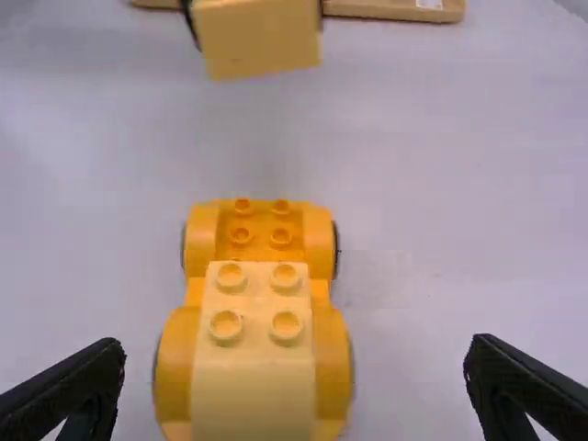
<question>In order to align with the yellow block at pixel x=254, y=388, should the arm translate left or right?</question>
<answer>left</answer>
